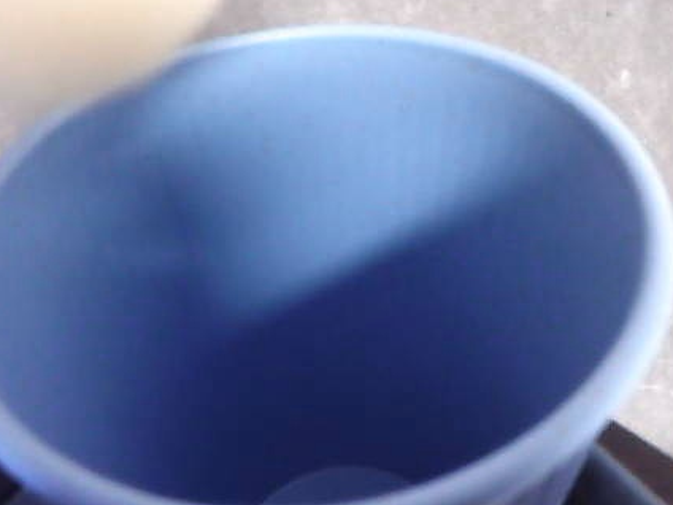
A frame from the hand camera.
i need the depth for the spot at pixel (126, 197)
Estimated at 0.106m.
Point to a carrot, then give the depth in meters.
The camera can't see the carrot from here.
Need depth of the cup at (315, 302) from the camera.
0.135m.
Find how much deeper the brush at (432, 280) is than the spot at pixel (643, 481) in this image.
I can't tell, because I don't see any brush.
